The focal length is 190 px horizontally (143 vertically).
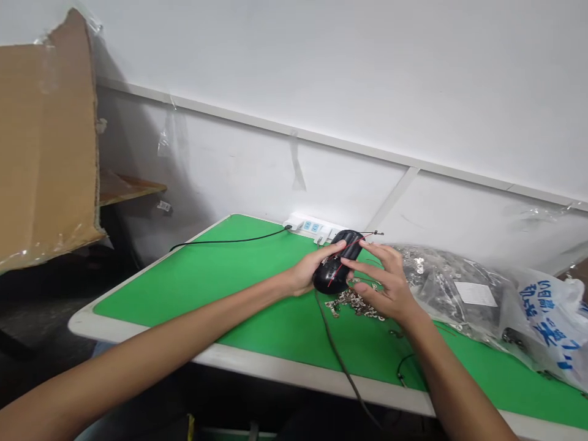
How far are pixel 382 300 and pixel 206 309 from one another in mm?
237

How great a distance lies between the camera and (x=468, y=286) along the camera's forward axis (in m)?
0.381

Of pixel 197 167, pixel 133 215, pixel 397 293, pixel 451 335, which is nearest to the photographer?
pixel 397 293

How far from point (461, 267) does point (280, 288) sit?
0.464m

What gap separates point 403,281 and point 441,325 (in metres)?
0.229

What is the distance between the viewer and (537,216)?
15.78 inches

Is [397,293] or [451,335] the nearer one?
[397,293]

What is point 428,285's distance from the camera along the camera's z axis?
0.389 meters

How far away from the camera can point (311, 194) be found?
535 millimetres

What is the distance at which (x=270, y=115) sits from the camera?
1.425 ft

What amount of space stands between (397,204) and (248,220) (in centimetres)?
42.4

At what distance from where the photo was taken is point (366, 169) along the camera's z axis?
0.445 metres

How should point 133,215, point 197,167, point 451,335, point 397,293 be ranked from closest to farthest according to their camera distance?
point 397,293
point 451,335
point 197,167
point 133,215

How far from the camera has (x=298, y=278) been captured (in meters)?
0.296

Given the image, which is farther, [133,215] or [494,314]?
[133,215]

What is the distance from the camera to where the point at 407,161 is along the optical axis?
1.308ft

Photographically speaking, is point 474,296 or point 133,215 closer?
point 474,296

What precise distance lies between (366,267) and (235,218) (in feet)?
1.395

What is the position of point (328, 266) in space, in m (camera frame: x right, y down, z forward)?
(0.061, 0.103, 0.321)

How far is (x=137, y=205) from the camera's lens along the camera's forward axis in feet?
2.489

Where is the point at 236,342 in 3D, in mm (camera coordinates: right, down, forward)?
(-78, 234, 296)

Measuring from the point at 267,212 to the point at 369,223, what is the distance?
0.316 m

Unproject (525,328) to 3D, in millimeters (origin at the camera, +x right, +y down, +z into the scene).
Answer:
(412, 259, 280)
